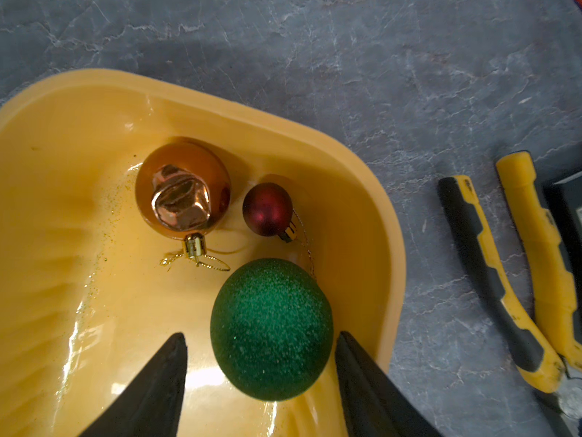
Input: How wide must the gripper open to fit around the small red ornament @ (267, 208) (centimetres)? Number only.
Output: 2.6
Input: the yellow tray @ (52, 305) vs the glittery green ornament @ (272, 328), which is further away
Output: yellow tray
Input: how far is the yellow tray @ (52, 305) from the glittery green ornament @ (272, 328) in real life
Measure in centimetres. Number only.
Output: 12.2
